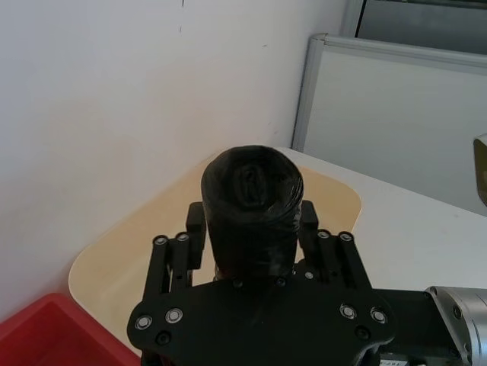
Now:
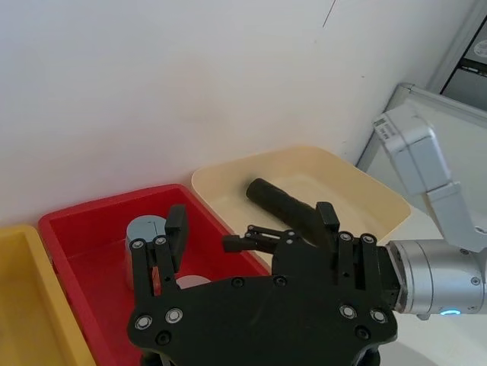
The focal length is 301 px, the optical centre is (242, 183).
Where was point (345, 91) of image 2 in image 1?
[248, 70]
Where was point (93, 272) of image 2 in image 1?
out of view
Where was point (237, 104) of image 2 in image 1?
[97, 152]
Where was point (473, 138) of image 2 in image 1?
[403, 78]
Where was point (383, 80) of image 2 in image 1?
[290, 40]
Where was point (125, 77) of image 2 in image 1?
out of view
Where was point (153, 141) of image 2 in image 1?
out of view
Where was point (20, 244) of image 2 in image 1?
out of view
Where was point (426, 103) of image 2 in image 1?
[345, 52]
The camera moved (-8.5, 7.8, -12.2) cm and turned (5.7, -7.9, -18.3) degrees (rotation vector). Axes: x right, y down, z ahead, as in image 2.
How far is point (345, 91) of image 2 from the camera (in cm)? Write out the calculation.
Match in image 1: (248, 70)
Lens distortion: small
Without the rotation = (248, 70) rotated by (-5.7, 7.9, 18.3) degrees = (319, 115)
Disparity in x = 319 - 345 = -26 px
Pixels from centre = 319 - 242 = 77 px
Depth = (focal length × move right - pixels from centre × move ahead) / disparity = (301 × (-8.5) - 77 × (-12.2)) / (-26) = (-2558.5 - (-939.4)) / (-26) = -1619.1 / (-26) = 62.3 cm
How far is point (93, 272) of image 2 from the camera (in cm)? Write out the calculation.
Match in image 1: out of view, so can't triangulate
Estimated depth ≈ 36.0 cm
